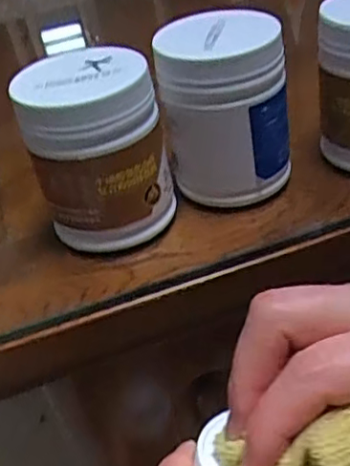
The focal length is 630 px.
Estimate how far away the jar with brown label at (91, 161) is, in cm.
42.3
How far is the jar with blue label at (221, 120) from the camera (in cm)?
44.4
